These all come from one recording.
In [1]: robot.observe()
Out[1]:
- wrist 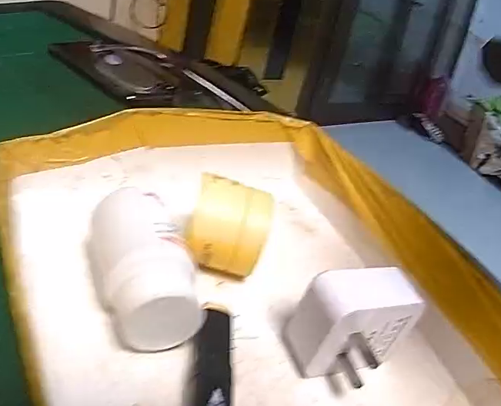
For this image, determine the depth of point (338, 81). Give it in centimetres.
284.7 centimetres.
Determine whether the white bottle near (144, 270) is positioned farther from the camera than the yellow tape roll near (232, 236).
No.
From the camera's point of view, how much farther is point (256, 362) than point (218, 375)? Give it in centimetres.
2.6 centimetres.
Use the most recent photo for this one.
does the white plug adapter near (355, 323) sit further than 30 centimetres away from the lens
No.
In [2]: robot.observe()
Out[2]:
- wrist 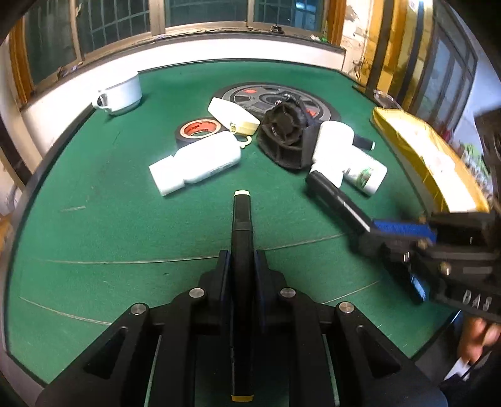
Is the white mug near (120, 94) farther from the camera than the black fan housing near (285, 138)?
Yes.
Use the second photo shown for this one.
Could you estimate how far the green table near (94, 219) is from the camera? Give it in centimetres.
14.5 centimetres.
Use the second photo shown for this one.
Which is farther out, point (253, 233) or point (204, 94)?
Point (204, 94).
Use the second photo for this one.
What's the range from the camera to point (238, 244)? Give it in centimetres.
12.2 centimetres.
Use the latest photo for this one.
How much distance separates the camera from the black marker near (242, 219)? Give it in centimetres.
13.4 centimetres.
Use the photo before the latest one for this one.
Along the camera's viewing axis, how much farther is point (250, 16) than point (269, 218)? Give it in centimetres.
124.6 centimetres.
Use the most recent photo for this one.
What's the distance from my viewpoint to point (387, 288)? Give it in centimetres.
11.3 centimetres.
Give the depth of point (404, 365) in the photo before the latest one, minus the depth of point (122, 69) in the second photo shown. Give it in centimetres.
-66.7 centimetres.
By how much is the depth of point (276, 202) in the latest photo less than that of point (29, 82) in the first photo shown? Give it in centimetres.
19.8 centimetres.
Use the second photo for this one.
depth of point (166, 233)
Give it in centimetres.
14.2 centimetres.
